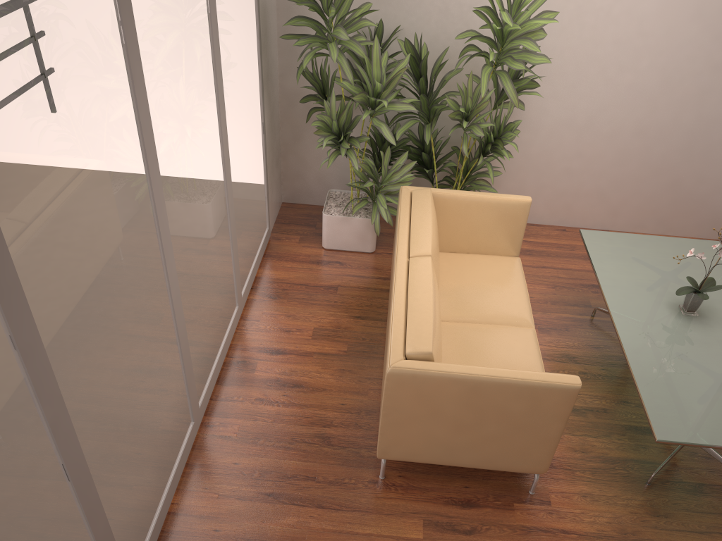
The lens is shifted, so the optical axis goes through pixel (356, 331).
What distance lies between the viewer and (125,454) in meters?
2.45

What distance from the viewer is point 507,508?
10.3 feet

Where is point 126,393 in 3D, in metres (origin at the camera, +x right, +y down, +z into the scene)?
(-0.89, 0.24, 2.40)

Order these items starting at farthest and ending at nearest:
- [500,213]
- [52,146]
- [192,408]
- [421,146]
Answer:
1. [421,146]
2. [500,213]
3. [192,408]
4. [52,146]

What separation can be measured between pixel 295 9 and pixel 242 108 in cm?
122

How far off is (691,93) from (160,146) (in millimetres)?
4008

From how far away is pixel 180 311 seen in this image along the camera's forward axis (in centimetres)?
294

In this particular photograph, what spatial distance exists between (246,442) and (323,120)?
7.25 ft

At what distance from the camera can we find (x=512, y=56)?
12.7 feet

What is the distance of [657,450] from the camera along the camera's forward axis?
350 cm

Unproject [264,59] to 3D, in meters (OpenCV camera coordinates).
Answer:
(-0.63, -1.85, 4.25)

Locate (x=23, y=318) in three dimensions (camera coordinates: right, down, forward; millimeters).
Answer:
(-882, -32, 1649)

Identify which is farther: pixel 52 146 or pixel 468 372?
pixel 468 372

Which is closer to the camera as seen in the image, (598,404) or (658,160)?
(598,404)

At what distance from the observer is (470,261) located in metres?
4.13

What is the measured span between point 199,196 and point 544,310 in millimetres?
2579

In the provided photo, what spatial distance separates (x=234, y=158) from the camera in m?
3.68

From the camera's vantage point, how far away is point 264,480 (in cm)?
321

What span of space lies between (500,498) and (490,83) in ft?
10.2

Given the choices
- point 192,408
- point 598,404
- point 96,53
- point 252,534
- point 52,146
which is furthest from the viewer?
point 598,404

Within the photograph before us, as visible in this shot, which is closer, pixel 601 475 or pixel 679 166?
pixel 601 475

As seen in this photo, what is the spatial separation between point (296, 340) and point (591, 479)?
1947 mm

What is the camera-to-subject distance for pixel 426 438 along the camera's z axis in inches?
119
